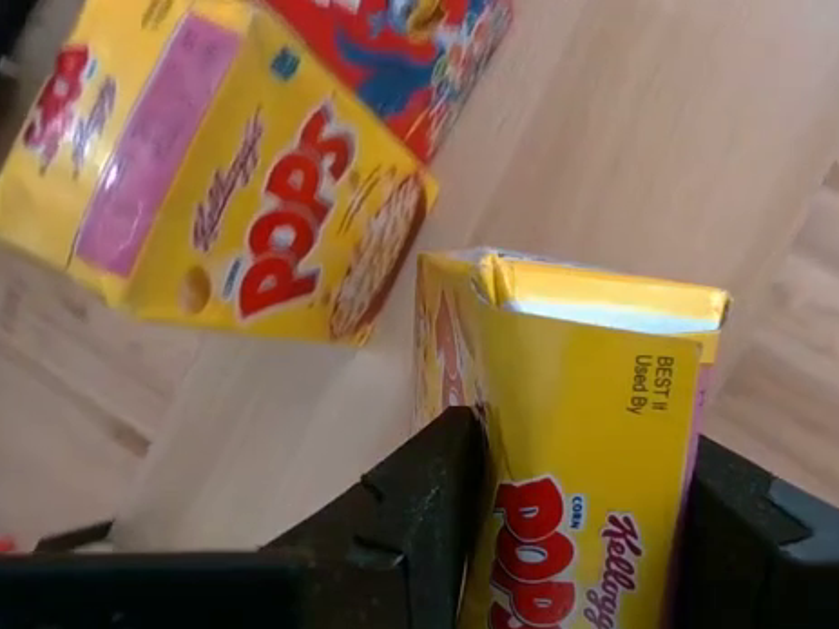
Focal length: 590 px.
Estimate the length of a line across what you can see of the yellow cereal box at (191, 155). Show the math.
Actual size ≈ 12.2 cm
Endpoints: (45, 83), (402, 261)
Size in pixels = √((402 - 45)² + (261 - 83)²) = 399 px
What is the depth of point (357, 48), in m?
0.159
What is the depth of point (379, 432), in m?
0.232
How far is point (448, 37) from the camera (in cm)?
19.6
